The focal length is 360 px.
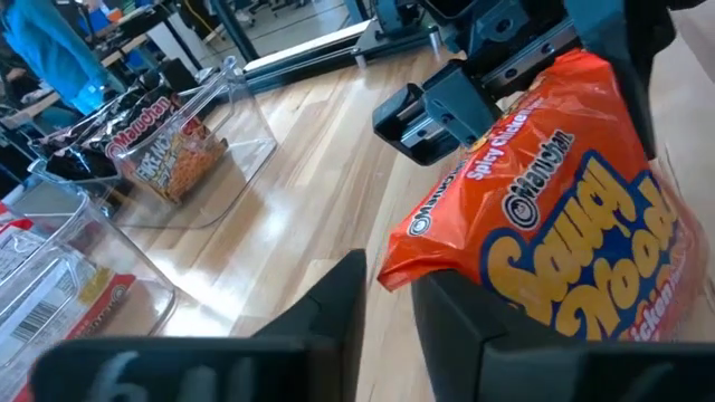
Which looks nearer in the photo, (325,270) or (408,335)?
(408,335)

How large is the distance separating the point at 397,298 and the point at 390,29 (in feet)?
1.324

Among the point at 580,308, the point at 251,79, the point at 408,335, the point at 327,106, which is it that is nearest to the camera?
the point at 580,308

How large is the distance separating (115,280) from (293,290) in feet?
0.643

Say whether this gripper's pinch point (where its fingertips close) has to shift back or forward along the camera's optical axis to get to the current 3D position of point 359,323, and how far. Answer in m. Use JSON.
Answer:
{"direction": "back", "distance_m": 0.038}

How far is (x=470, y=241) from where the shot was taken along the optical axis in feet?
0.314

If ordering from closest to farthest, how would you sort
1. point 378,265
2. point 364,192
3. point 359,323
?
point 359,323 < point 378,265 < point 364,192

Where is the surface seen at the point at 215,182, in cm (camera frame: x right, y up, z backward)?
(-17.7, 2.6, -44.2)

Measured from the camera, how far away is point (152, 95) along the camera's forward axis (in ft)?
1.372

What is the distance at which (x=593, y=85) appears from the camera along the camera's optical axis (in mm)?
133

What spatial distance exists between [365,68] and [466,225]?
459 millimetres

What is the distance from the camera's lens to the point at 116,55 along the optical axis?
3.317 m

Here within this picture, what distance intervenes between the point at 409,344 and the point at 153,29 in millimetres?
4972

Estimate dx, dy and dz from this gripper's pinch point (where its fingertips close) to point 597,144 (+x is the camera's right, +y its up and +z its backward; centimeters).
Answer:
(7.2, 4.0, -1.4)

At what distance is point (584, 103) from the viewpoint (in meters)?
0.129

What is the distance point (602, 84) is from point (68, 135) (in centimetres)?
51.3

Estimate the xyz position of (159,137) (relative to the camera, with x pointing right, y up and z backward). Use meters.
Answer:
(-0.229, 0.076, -0.410)

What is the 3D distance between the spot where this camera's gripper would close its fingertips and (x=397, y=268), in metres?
0.011

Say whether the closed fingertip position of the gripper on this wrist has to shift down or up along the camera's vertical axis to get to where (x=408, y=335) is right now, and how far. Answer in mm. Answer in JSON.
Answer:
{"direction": "down", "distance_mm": 54}

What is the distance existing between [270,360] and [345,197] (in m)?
0.282

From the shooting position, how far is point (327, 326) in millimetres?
61

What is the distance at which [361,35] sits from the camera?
1.772 ft

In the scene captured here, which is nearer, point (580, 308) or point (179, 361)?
point (179, 361)

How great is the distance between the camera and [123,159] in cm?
38.0

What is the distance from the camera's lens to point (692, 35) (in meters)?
0.283

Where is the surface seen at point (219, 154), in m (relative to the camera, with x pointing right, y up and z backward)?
(-0.183, 0.064, -0.470)

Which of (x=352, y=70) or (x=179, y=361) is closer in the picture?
(x=179, y=361)
